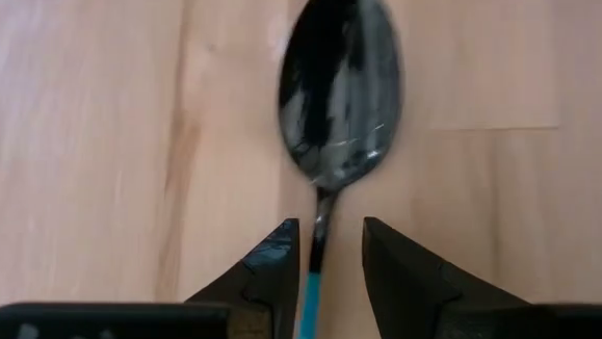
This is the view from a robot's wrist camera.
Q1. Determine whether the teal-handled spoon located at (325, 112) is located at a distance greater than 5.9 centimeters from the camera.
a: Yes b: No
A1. a

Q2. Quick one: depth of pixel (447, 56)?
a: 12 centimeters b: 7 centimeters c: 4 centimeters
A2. a

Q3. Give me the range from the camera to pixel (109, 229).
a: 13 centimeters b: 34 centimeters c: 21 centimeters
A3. a

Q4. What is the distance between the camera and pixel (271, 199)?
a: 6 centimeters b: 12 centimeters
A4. b

